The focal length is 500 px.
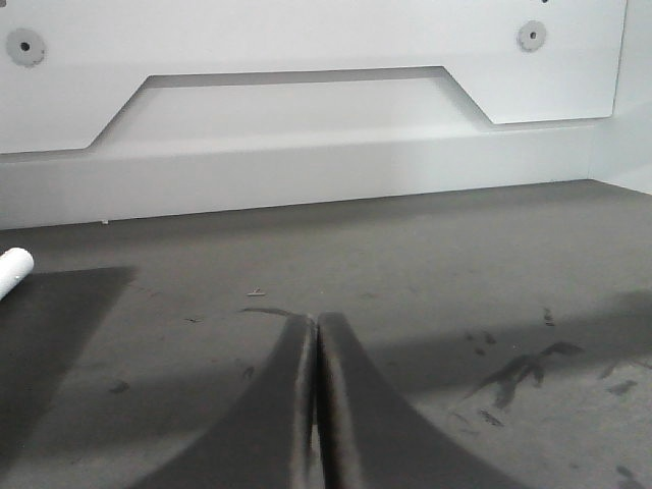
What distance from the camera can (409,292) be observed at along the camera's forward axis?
567 millimetres

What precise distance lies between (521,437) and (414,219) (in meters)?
0.52

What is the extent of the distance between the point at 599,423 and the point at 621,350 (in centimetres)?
11.5

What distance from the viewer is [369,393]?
0.08 metres

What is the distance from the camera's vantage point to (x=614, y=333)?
46.9cm

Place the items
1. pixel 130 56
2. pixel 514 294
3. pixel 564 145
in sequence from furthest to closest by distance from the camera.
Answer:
1. pixel 564 145
2. pixel 130 56
3. pixel 514 294

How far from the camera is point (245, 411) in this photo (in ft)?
0.26

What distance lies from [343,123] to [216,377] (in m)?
0.61

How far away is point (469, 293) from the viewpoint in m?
0.56

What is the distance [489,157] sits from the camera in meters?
1.01

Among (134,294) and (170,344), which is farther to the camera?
(134,294)

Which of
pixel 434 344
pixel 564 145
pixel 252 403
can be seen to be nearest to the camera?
pixel 252 403

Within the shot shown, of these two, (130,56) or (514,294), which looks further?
(130,56)

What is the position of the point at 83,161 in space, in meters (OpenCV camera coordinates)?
(-0.384, -0.102, 0.857)

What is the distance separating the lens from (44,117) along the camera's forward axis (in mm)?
815

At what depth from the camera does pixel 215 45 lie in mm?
832

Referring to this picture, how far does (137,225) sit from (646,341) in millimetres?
727

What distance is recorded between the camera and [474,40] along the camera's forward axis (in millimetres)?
917

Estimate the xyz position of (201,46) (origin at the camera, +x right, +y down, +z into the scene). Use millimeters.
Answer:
(-179, -286, 828)

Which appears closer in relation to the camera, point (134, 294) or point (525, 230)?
point (134, 294)

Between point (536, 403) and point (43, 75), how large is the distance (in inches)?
31.69

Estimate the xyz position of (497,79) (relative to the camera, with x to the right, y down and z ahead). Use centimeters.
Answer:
(34.8, -26.6, 95.0)

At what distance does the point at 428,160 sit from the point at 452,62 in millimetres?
183
